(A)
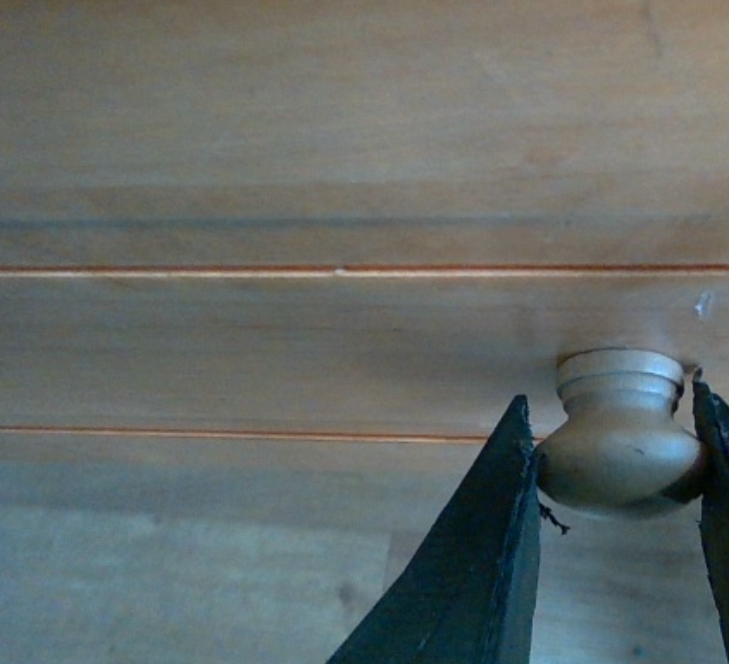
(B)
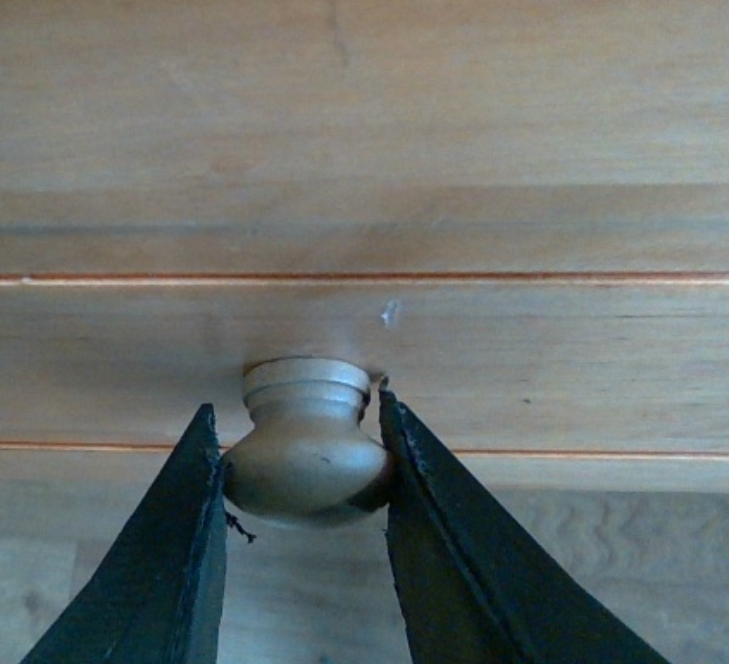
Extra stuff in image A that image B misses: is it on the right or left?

left

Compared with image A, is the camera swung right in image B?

yes

